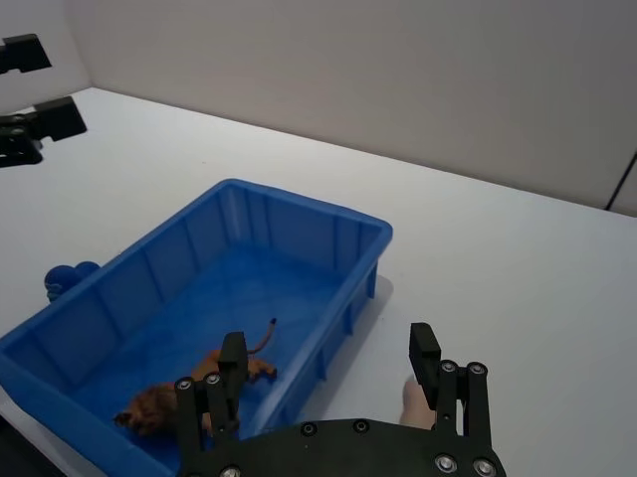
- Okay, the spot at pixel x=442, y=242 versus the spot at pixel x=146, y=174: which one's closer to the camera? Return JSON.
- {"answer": "spot at pixel x=442, y=242"}
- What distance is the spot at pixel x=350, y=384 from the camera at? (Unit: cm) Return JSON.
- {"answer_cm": 29.4}
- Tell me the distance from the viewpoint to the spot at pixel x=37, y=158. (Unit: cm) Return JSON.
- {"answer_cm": 19.5}
